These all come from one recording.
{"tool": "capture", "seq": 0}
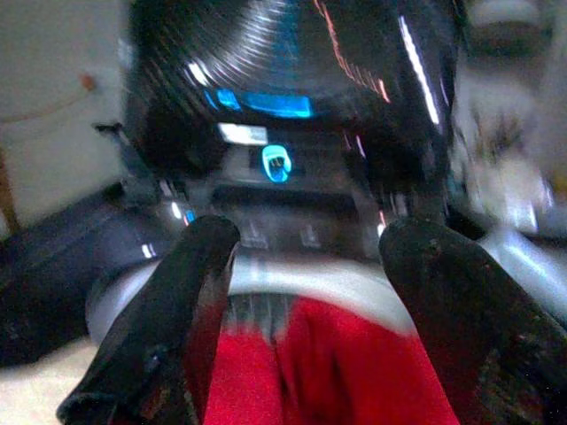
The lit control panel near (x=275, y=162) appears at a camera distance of 0.514 m.
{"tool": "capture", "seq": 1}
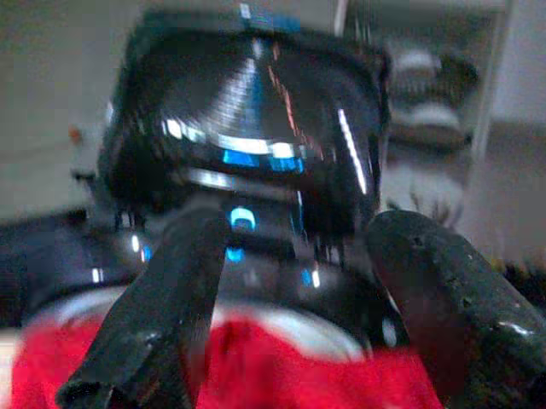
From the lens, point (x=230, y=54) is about 0.603 m away.
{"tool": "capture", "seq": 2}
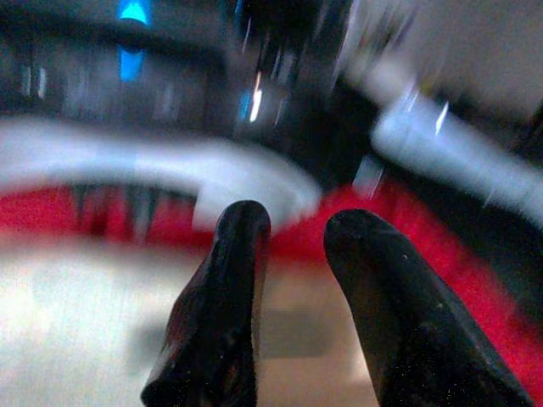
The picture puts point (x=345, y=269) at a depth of 0.090 m.
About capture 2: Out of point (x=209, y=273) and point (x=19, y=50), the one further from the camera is point (x=19, y=50).
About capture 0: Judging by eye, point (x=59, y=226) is 0.416 m from the camera.
